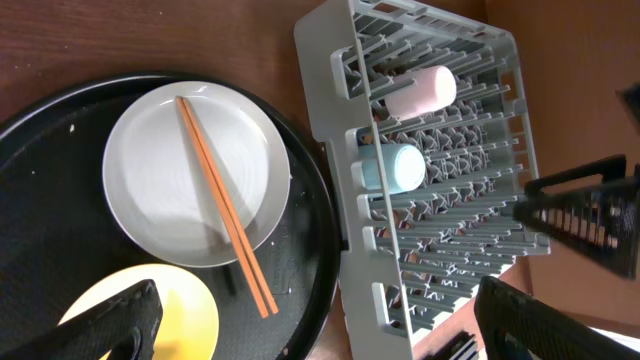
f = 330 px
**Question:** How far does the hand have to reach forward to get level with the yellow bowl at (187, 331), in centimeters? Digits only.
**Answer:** 13.7

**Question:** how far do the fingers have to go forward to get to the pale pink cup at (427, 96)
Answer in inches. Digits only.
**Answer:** 15.4

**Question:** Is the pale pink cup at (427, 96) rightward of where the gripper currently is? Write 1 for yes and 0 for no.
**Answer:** 1

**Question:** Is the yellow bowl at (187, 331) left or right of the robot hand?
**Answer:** left

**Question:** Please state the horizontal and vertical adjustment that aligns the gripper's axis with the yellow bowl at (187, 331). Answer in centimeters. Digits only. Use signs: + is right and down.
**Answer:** (-12.4, 18.6)

